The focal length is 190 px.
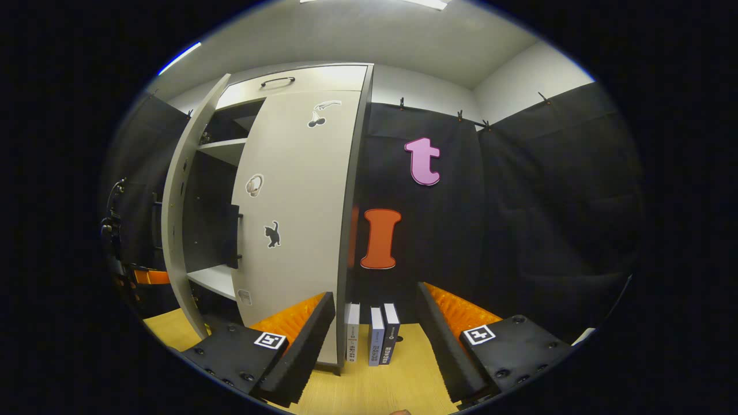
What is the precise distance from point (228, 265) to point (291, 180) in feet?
0.75

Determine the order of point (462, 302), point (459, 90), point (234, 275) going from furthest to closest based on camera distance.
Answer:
point (459, 90) → point (234, 275) → point (462, 302)

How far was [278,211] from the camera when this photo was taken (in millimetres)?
320

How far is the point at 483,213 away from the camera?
31.94 inches

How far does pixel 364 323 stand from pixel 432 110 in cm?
140.3

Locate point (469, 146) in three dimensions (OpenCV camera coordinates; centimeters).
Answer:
(54.4, -40.7, 84.7)

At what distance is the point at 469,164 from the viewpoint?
32.84 inches

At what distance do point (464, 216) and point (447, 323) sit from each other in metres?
0.84

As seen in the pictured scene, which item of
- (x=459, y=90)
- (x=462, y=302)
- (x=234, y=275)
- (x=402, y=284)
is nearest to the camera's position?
(x=462, y=302)

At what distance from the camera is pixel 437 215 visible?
81.1cm

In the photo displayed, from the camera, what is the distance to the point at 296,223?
322 mm

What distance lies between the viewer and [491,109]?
982 mm

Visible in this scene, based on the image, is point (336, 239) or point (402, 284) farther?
point (402, 284)

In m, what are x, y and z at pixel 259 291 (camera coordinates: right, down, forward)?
(-0.239, 0.194, 0.307)

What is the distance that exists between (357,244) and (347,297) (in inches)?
14.93

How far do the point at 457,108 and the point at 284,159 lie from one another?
129.9 centimetres

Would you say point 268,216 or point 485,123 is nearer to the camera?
point 268,216

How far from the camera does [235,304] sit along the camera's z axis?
49.2 cm

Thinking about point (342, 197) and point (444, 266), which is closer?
point (342, 197)

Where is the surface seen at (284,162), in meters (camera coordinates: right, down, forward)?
(-0.171, -0.111, 0.327)

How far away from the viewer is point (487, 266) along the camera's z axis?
0.75 m

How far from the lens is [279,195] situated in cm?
32.2

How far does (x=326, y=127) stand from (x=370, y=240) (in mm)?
543
